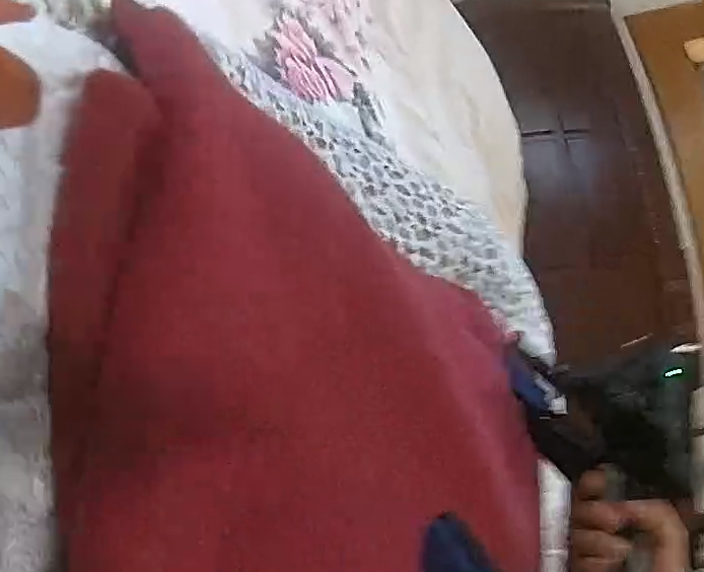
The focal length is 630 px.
ok so point (x=542, y=7) and point (x=66, y=470), which one is further away from the camera in this shot point (x=542, y=7)
how far away is point (x=320, y=370) from the camera in this shot 7.5 inches
In the actual world, point (x=133, y=369) is how far from point (x=40, y=315)? 1.1 inches
What distance is point (x=587, y=2) from the camera at? 58.4 inches
